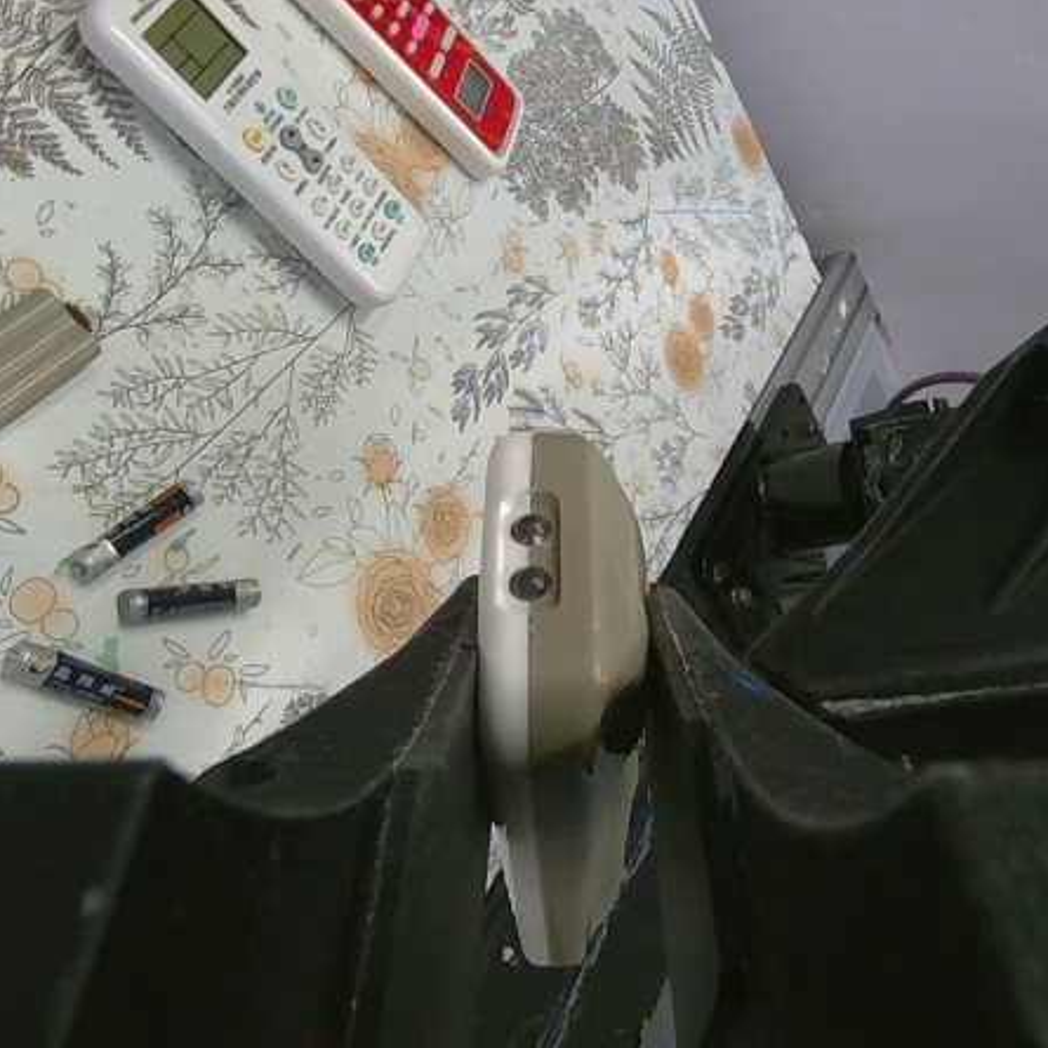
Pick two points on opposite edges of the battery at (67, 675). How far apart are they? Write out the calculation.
Real size ≈ 4.3 cm
Opposite edges: (6, 656), (161, 705)
Size in pixels = sqrt((161 - 6)^2 + (705 - 656)^2) = 163 px
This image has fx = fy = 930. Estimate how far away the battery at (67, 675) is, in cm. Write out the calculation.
Distance = focal length * real size / size in pixels = 930 * 4.3 / 163 = 24.5 cm
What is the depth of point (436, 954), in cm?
7.8
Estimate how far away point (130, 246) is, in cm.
29.2
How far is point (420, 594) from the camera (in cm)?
36.0
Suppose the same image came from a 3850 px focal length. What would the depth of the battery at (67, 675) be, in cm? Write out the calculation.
Distance = focal length * real size / size in pixels = 3850 * 4.3 / 163 = 101.6 cm
